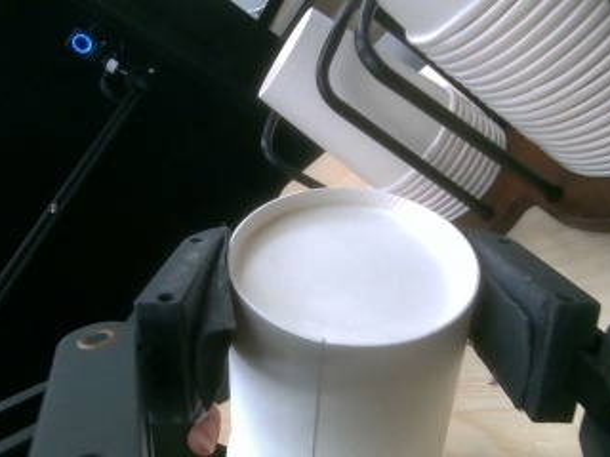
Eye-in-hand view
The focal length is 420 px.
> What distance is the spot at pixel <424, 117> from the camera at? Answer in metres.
0.21 metres
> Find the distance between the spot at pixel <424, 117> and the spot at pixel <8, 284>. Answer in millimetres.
1213 millimetres
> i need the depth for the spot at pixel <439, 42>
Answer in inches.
6 inches
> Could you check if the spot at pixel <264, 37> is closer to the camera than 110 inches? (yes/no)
yes
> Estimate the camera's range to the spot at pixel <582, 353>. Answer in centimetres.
7 centimetres
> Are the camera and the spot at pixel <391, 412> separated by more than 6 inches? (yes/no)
no
